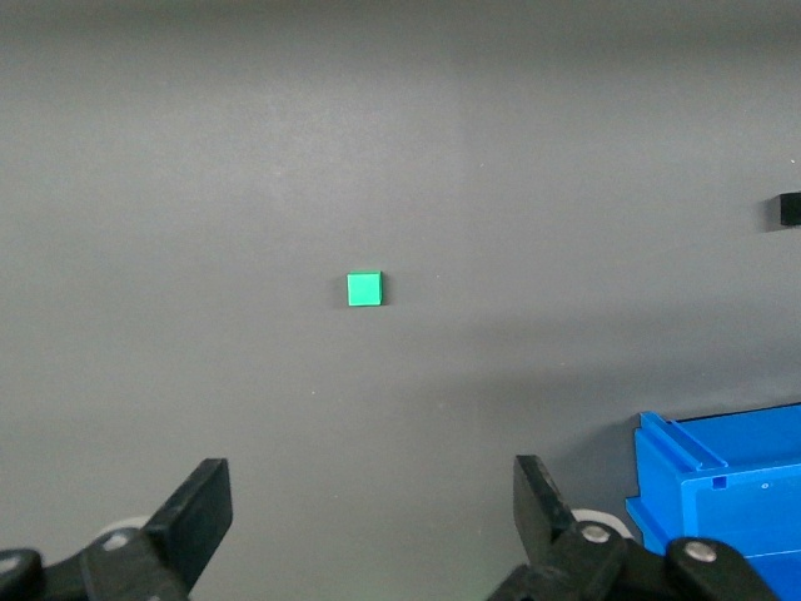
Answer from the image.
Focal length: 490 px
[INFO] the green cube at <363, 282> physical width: 3.8 cm
